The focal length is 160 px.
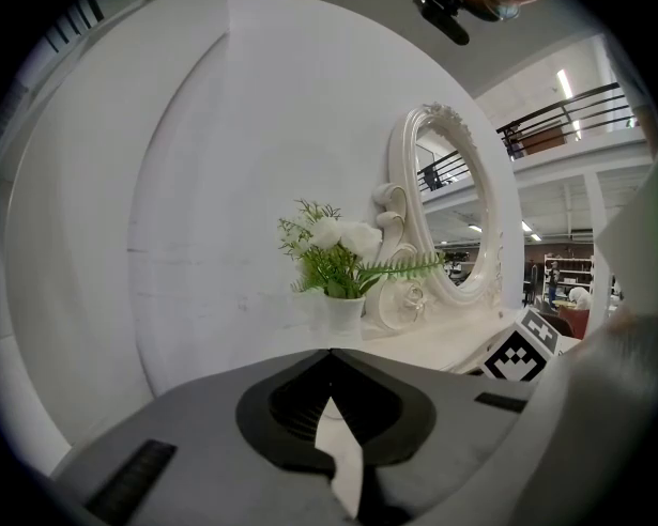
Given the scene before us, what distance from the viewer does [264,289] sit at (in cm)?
29.0

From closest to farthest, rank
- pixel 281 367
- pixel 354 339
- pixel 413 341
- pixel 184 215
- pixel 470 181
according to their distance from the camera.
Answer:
pixel 281 367 < pixel 354 339 < pixel 184 215 < pixel 413 341 < pixel 470 181

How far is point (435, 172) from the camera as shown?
2993mm

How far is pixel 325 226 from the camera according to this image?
6.38 inches

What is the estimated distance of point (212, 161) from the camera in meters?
0.252

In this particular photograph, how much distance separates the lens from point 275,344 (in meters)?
0.295

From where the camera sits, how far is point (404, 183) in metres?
0.316

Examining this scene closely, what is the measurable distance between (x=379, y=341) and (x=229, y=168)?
0.462 metres

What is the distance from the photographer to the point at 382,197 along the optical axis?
0.327 m

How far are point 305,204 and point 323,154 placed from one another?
0.127m

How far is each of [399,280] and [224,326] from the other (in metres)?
0.370

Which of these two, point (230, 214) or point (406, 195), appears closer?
point (230, 214)

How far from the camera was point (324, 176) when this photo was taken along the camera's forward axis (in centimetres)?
31.7

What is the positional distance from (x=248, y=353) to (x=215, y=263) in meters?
0.189

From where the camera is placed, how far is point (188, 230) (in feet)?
0.808

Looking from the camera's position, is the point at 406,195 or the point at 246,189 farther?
the point at 406,195

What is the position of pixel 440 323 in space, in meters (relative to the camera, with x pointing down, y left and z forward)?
(0.161, -0.298, 0.367)

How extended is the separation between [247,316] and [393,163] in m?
0.467

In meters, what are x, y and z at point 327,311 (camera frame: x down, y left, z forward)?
(0.069, 0.002, 0.221)

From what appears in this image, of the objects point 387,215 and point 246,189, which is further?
point 387,215

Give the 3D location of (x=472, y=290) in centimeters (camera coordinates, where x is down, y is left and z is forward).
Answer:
(8.4, -44.7, 40.2)

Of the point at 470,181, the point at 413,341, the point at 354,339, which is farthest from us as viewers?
the point at 470,181

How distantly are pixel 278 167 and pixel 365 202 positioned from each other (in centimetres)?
19.8
